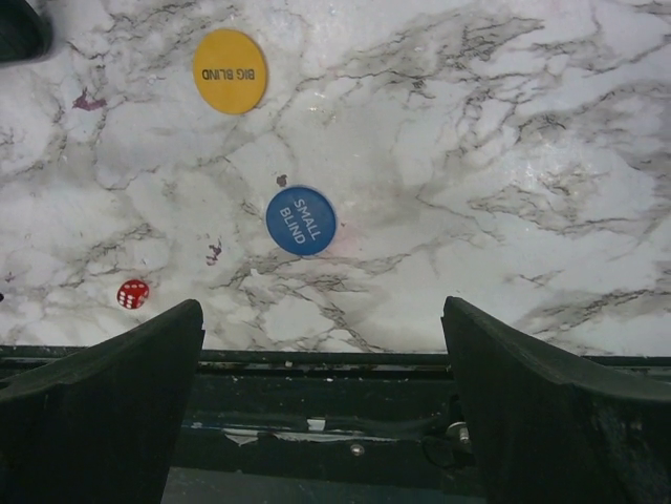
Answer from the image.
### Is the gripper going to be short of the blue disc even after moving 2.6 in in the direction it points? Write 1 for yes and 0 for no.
1

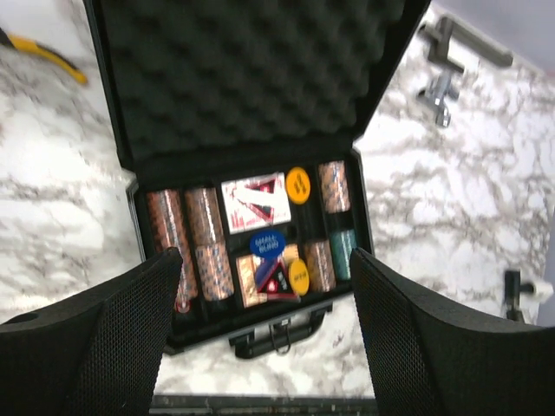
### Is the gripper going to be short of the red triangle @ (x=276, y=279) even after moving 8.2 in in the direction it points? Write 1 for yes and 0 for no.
0

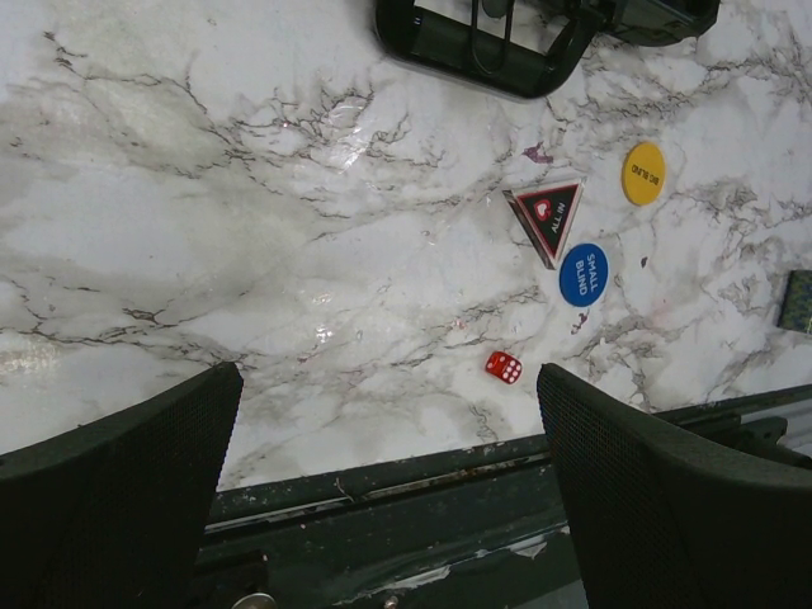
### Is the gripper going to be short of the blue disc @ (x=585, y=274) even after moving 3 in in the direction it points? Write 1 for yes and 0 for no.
1

